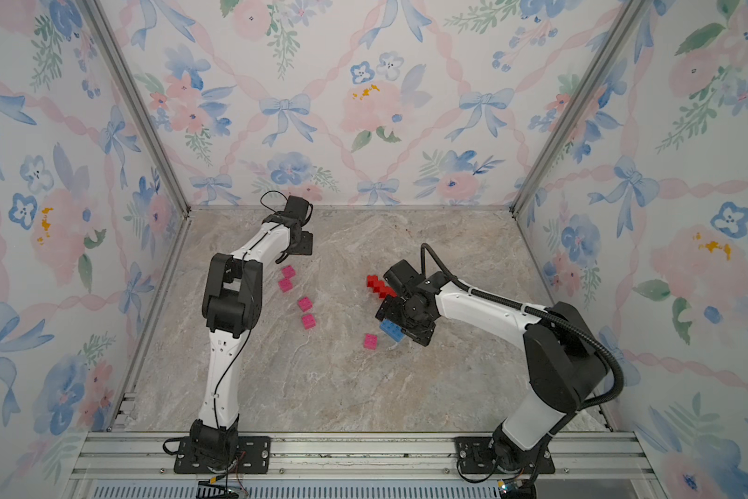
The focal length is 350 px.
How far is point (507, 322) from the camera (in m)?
0.523
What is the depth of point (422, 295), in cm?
66.3
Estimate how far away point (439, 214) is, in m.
1.222
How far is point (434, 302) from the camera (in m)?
0.645
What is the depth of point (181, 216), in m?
1.264
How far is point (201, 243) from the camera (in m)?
1.132
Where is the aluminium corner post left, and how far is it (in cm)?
(177, 191), 118.3 cm
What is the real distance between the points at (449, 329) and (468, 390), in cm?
16.0
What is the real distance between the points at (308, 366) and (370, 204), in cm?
62.4
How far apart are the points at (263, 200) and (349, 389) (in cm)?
50.9
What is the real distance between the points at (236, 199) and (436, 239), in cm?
70.7
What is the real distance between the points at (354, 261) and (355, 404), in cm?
42.0
